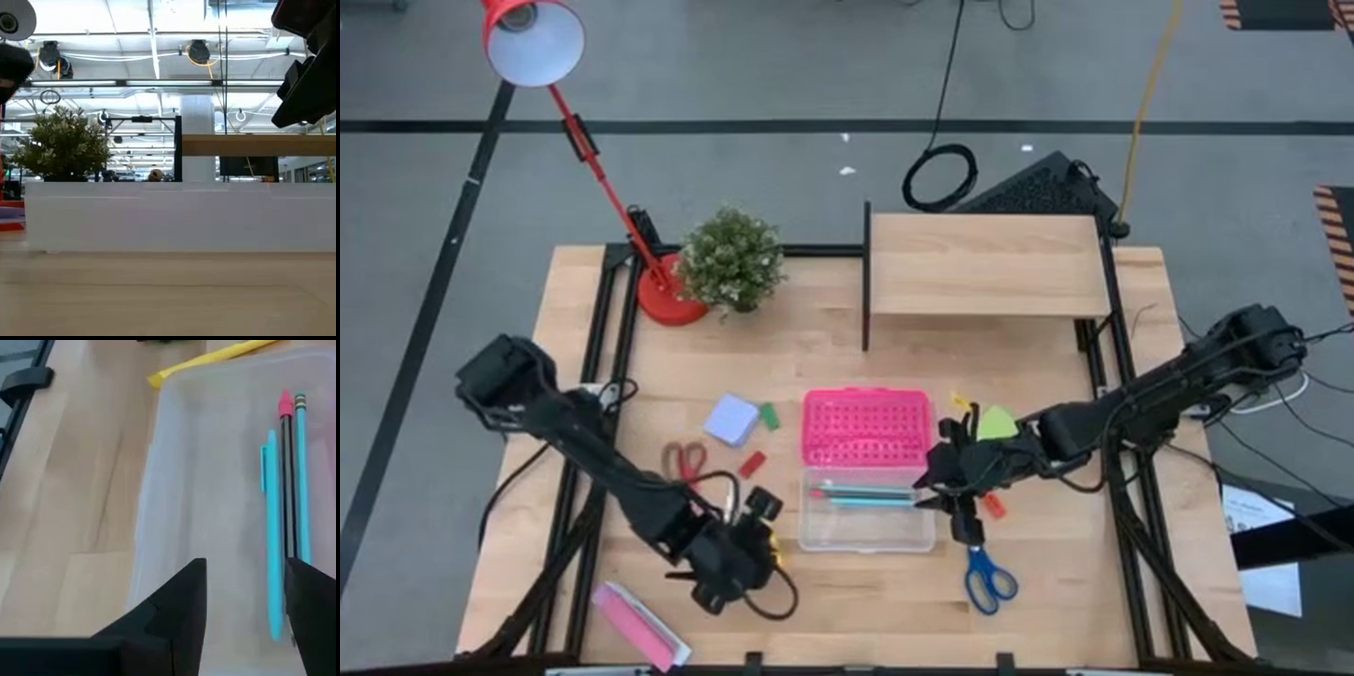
From where the camera is, is the spot at (276, 643) the more distant one compared to the spot at (305, 598)? Return JSON.
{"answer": true}
Give me the range from the camera to the teal pen @ (271, 534). (in centimeters) Return JSON.
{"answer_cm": 20.3}
distance from camera to the teal pencil @ (302, 473) in centimeters? Return JSON.
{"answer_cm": 20.8}
need distance the teal pen @ (271, 534) to the teal pencil @ (302, 473)
(in centimeters) Return JSON.
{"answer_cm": 4.6}
Which of these is closer to the viewer: the spot at (128, 536) or the spot at (312, 541)? Return JSON.
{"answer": "spot at (312, 541)"}
Which is the more faraway one, the spot at (85, 625) or the spot at (85, 370)? Return JSON.
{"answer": "spot at (85, 370)"}
More than 9 centimeters between the camera and the spot at (299, 480)? Return JSON.
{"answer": true}
